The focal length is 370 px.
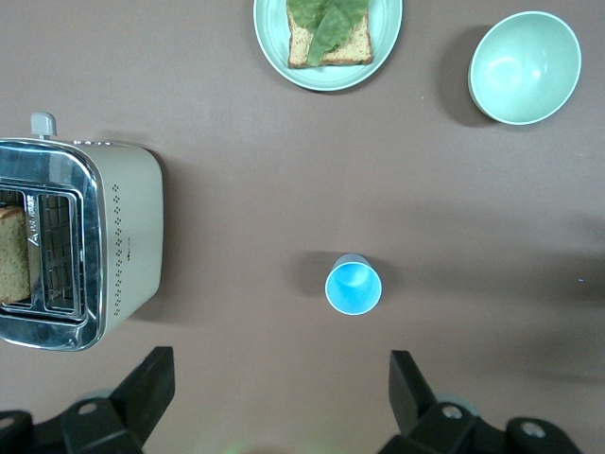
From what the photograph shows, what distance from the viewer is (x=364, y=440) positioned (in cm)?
65.0

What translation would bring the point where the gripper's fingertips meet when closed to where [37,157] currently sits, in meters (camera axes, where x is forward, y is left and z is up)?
(0.227, 0.279, 0.142)

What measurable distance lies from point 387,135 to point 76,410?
51.0 centimetres

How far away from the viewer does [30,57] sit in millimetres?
541

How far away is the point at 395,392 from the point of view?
5.51 inches

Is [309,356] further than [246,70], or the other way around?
[309,356]

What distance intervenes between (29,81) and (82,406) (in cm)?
63.1

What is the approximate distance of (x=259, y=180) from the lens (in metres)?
0.562

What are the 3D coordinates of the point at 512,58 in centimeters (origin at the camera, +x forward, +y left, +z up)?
(49.5, -28.3, 23.6)

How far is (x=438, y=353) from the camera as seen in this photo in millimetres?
607

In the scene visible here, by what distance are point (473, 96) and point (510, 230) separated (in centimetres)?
21.4

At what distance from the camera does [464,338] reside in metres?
0.598

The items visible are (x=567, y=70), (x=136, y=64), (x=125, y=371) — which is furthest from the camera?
(x=125, y=371)

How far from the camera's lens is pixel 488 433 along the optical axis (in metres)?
0.102

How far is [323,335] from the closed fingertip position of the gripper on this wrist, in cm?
46.3

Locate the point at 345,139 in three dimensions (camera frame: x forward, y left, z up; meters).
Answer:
(0.543, -0.059, 0.136)

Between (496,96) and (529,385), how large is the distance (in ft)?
1.548

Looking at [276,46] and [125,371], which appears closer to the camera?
[276,46]

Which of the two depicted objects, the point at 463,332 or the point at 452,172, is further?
the point at 463,332

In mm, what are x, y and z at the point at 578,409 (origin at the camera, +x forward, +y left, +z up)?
(613, -460, -300)

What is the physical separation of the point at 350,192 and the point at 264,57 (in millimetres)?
232

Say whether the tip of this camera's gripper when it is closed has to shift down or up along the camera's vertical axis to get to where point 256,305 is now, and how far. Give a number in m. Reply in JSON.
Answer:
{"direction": "down", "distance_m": 0.060}

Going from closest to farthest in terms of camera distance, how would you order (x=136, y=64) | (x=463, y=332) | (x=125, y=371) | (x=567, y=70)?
(x=567, y=70)
(x=136, y=64)
(x=463, y=332)
(x=125, y=371)

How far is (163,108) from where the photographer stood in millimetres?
547

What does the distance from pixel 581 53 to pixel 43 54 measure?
0.769 m

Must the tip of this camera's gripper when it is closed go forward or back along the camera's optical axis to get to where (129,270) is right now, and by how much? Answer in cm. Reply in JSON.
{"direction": "forward", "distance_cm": 31.1}

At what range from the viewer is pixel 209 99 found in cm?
54.1
